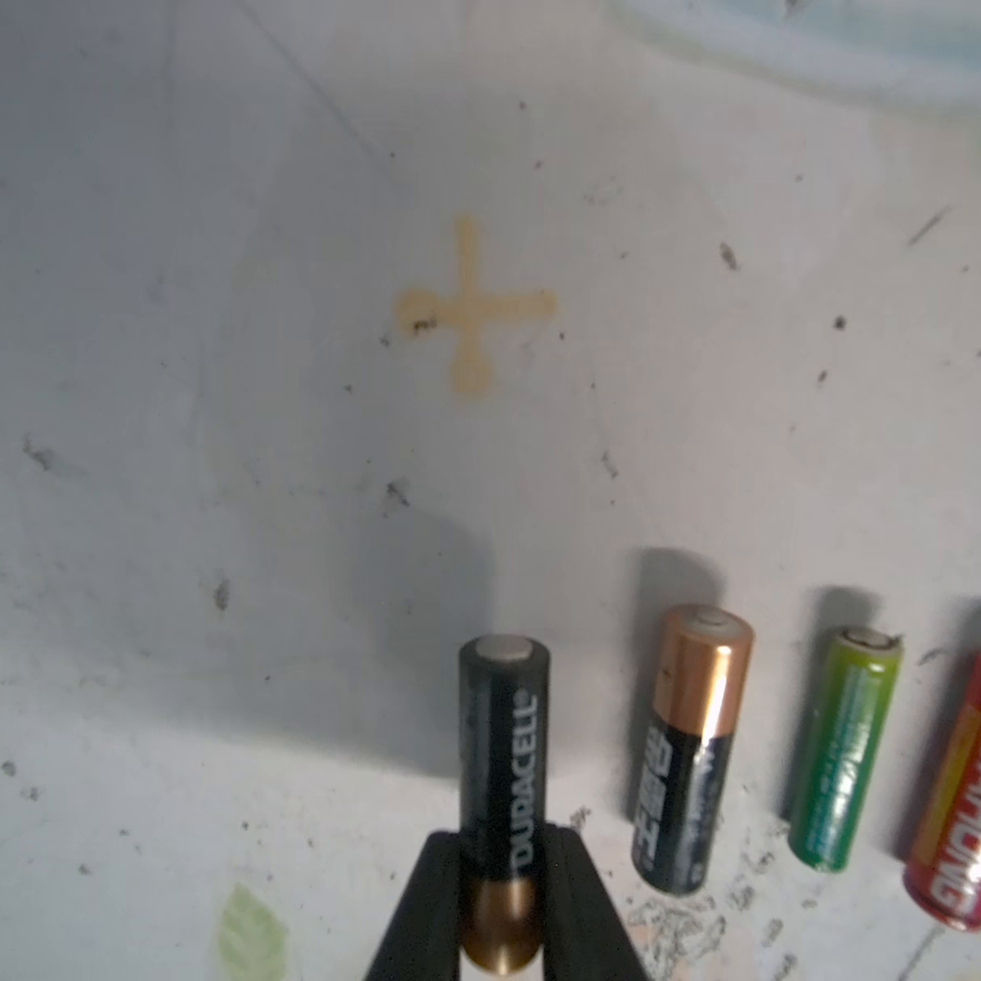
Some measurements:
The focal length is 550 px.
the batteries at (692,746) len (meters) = 0.049
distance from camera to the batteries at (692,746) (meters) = 0.090
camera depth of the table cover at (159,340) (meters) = 0.087
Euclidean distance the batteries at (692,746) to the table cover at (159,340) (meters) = 0.105
